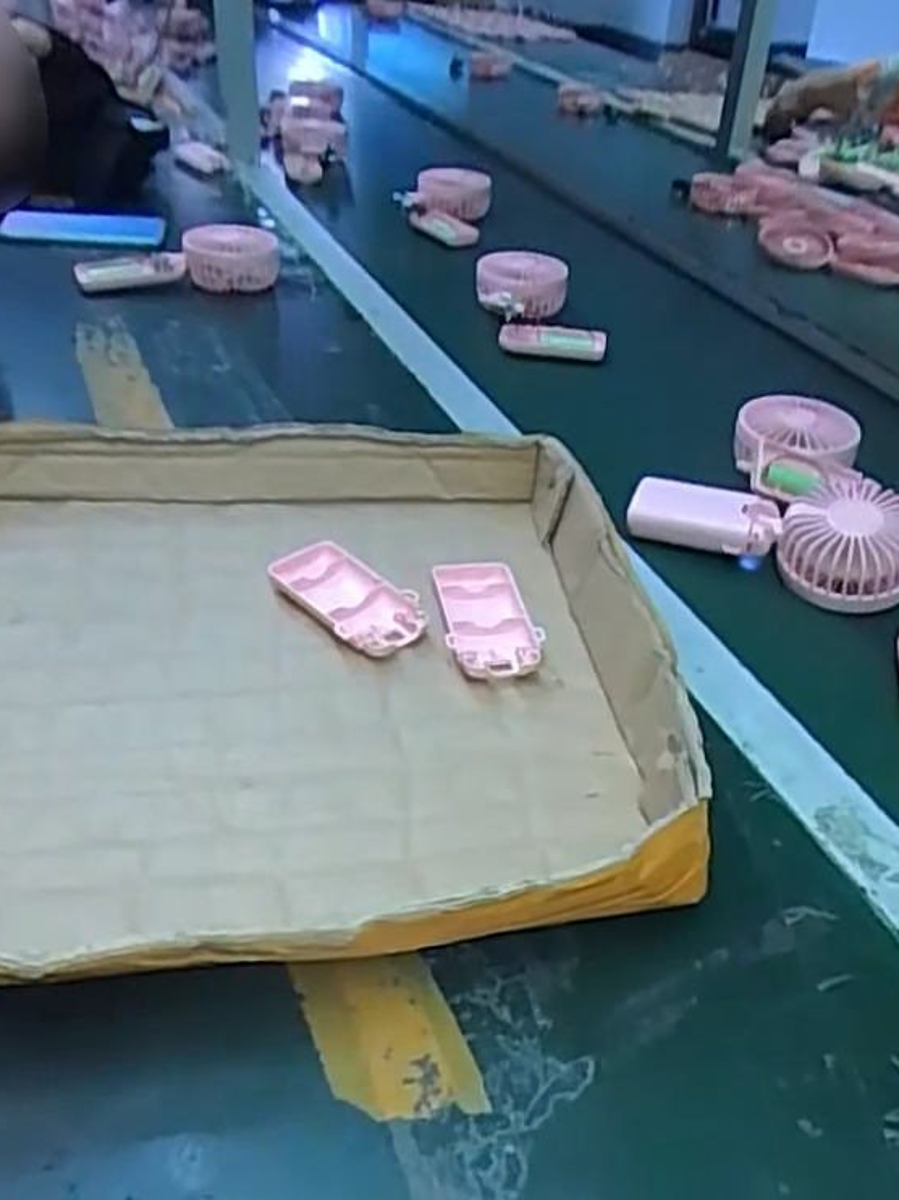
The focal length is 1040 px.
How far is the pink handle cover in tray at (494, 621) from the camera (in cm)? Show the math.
Endpoints: (487, 562), (487, 680)
True size ≈ 6.4 cm
Size in pixels = 680 - 562 = 118 px
Distance from the camera = focal length × true size / size in pixels = 1040 × 6.4 / 118 = 56.4 cm
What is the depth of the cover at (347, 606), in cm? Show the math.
Endpoints: (281, 557), (416, 641)
True size ≈ 8.7 cm
Size in pixels = √((416 - 281)² + (641 - 557)²) = 159 px
Distance from the camera = focal length × true size / size in pixels = 1040 × 8.7 / 159 = 56.9 cm
